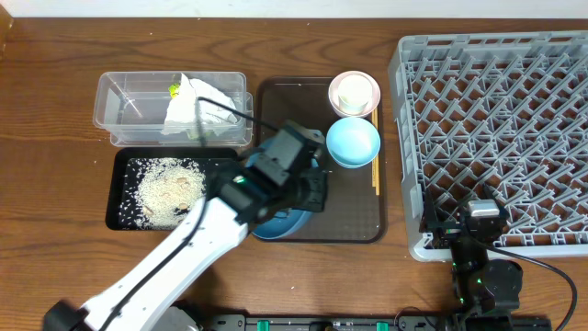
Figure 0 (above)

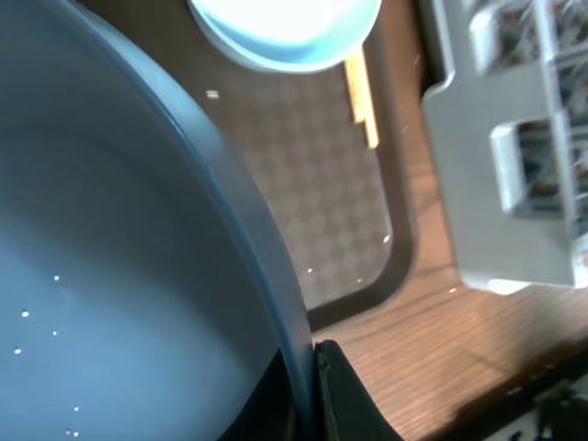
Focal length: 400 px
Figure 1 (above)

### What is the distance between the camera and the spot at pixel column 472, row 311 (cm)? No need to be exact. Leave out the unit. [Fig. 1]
34

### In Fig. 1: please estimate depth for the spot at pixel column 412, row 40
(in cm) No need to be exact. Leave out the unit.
30

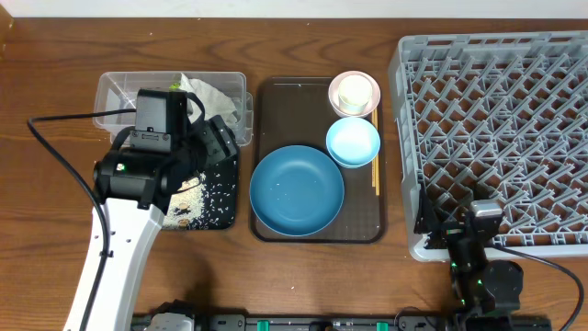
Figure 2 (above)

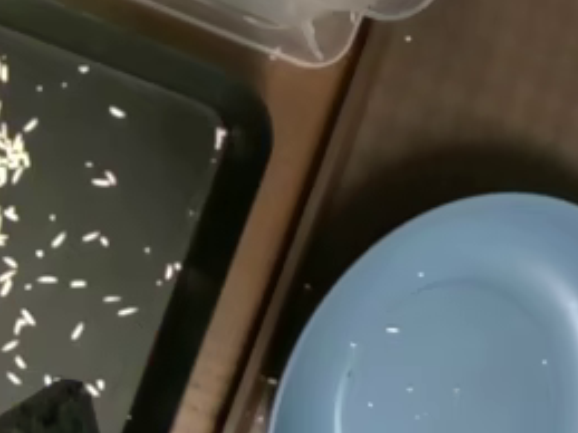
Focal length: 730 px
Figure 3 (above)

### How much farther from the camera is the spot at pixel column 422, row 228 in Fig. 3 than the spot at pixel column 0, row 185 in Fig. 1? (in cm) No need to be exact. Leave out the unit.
17

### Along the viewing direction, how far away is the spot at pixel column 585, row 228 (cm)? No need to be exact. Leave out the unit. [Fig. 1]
24

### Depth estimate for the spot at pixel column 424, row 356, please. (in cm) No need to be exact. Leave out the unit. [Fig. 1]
32

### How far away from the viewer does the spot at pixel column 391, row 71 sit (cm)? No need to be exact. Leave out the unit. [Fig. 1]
29

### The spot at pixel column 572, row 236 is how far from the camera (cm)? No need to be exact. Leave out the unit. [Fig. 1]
23

